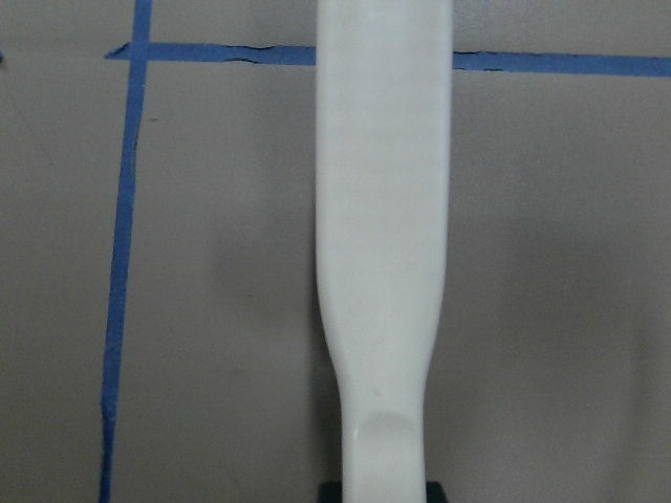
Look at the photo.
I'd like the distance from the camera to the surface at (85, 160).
10.7 inches.

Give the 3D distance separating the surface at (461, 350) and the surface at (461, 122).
4.8 inches.

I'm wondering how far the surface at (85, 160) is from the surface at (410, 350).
9.2 inches.

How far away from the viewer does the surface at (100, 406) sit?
10.6 inches.

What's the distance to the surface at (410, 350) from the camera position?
4.7 inches.

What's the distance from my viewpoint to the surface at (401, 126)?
4.6 inches.

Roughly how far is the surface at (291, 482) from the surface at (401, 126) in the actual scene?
8.5 inches.

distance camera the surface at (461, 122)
10.1 inches.

